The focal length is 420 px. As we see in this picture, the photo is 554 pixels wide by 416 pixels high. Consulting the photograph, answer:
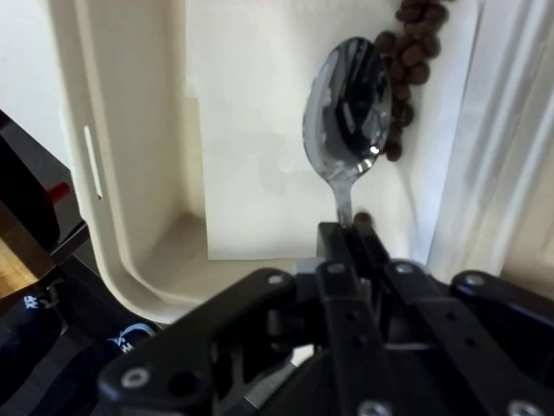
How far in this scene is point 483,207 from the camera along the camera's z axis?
167mm

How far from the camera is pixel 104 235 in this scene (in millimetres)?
200

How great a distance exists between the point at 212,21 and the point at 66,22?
58 mm

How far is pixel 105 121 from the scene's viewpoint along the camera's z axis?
0.176 metres

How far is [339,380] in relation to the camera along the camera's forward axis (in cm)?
7.5

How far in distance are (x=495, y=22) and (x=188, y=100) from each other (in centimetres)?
13.1

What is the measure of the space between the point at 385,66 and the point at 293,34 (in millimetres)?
40

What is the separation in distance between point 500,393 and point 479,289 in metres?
0.048

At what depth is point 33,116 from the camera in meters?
0.233

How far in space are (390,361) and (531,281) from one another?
0.153 m

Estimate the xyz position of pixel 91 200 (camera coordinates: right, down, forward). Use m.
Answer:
(-0.084, -0.003, 0.190)

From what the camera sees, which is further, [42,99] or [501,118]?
[42,99]

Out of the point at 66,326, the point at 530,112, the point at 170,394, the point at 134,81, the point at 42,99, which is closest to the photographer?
the point at 170,394

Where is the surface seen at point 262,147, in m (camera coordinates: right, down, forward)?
(-0.007, -0.029, 0.202)

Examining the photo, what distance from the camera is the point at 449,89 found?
17.4 centimetres

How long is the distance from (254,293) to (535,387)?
0.212 ft

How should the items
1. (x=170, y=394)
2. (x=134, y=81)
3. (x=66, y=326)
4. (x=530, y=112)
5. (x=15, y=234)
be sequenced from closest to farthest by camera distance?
(x=170, y=394)
(x=530, y=112)
(x=134, y=81)
(x=15, y=234)
(x=66, y=326)

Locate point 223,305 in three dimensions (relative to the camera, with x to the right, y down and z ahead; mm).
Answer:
(-14, 25, 108)

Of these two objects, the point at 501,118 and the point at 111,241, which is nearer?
the point at 501,118

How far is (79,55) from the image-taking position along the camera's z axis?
161mm

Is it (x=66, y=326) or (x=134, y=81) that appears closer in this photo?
(x=134, y=81)

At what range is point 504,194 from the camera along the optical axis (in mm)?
158

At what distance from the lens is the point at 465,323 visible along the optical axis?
96 mm
